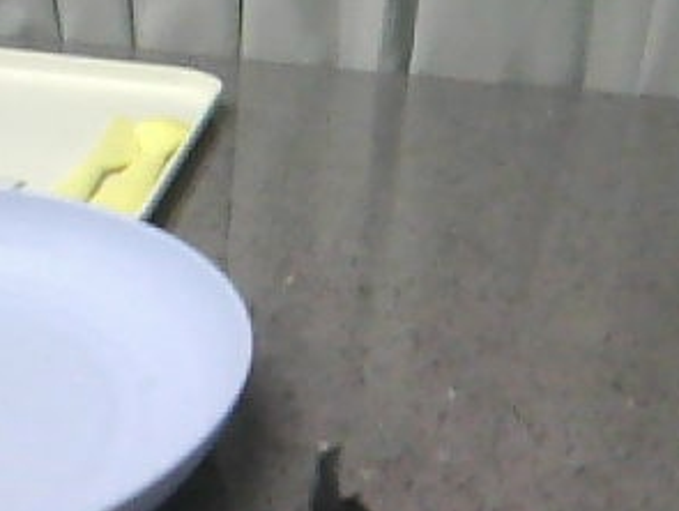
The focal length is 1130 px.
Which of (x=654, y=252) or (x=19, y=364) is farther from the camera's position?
(x=654, y=252)

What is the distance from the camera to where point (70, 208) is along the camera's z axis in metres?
0.381

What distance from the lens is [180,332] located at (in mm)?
335

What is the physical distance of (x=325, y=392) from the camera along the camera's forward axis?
34.6 cm

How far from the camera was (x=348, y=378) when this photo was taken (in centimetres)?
35.5

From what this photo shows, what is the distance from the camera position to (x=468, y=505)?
0.973 feet

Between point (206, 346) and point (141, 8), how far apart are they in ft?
1.566

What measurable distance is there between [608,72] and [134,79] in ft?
0.987

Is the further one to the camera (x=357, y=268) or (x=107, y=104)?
(x=107, y=104)

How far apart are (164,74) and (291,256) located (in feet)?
0.767

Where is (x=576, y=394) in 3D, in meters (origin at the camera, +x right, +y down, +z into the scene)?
(0.074, 0.044, 0.358)

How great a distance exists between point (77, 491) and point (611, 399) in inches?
6.72

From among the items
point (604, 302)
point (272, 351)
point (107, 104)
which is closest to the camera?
point (272, 351)

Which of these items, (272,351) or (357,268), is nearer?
(272,351)

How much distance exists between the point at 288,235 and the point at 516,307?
0.330 ft

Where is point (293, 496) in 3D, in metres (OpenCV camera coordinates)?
(-0.012, 0.063, 0.294)

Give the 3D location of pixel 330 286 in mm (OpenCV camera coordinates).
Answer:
(-3, 12, 419)

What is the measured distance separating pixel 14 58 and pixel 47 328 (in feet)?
1.100

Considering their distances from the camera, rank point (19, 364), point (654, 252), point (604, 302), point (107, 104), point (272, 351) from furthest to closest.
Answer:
point (107, 104), point (654, 252), point (604, 302), point (272, 351), point (19, 364)

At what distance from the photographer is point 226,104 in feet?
2.083

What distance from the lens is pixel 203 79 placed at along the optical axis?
2.048ft

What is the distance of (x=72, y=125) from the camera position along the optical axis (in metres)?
0.575

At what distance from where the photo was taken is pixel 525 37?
2.378 feet
